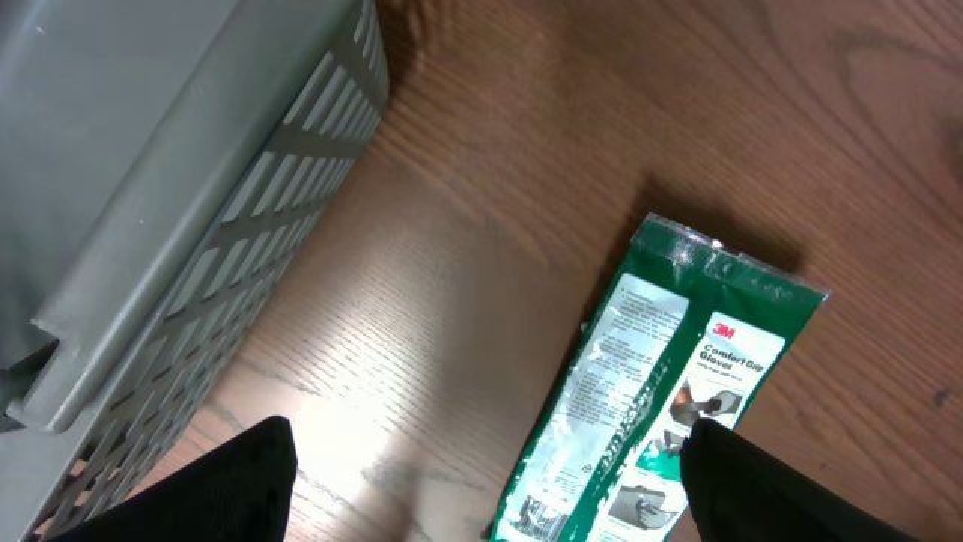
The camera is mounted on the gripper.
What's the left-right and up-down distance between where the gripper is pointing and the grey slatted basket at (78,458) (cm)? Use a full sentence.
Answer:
In the plane at right angles to the fingers, the tool must move to align with the grey slatted basket by 14.7 cm left and 6.6 cm down.
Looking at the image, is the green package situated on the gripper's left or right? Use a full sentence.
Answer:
Relative to the gripper, the green package is on the right.
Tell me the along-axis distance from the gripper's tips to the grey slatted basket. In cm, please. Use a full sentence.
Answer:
Along where the gripper points, the separation between its tips and the grey slatted basket is 5.7 cm.
